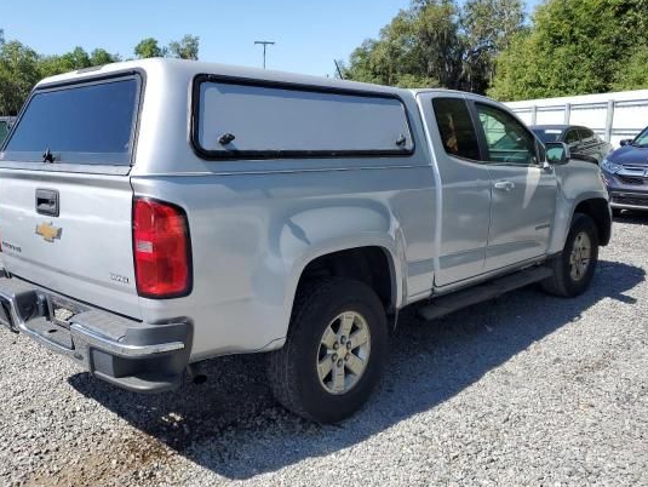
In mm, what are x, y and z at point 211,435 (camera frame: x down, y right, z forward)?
(1092, -641, 3283)

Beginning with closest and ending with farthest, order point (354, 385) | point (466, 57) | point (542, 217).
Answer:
point (354, 385) → point (542, 217) → point (466, 57)

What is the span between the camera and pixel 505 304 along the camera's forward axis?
225 inches

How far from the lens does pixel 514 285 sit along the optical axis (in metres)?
4.88

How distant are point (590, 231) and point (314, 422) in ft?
13.1

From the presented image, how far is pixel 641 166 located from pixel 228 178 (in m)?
9.23

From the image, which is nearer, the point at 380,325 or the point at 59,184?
the point at 59,184

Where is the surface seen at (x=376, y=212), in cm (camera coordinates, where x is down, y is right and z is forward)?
(-18, 30, 345)

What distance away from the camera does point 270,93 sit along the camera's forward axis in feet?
10.2

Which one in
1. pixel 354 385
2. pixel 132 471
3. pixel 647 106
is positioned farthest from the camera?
pixel 647 106

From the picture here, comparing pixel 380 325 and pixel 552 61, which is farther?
pixel 552 61

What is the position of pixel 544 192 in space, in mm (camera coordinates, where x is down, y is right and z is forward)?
(-441, 1895, 5119)

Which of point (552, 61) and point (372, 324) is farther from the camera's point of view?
point (552, 61)

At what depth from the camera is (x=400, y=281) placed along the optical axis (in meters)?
3.66

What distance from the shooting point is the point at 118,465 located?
2.97 meters

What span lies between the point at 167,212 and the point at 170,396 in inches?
66.7

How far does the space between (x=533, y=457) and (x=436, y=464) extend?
0.53 m

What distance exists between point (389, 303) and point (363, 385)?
0.55m

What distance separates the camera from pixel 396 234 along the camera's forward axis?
3569mm

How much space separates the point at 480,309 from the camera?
5.57 metres

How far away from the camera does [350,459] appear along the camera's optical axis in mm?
3068

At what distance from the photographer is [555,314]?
5.47m

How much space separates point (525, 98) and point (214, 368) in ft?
87.7
